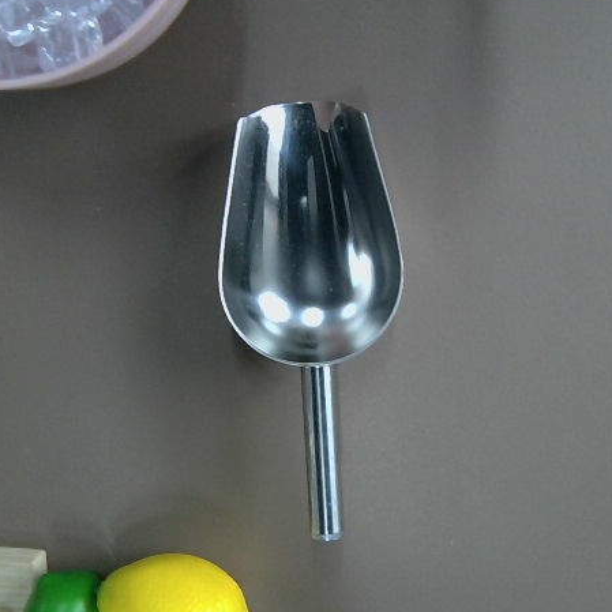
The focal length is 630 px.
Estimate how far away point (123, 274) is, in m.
0.38
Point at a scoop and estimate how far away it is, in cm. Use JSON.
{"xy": [311, 266], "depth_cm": 34.8}
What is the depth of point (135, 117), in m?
0.37
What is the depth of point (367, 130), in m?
0.34
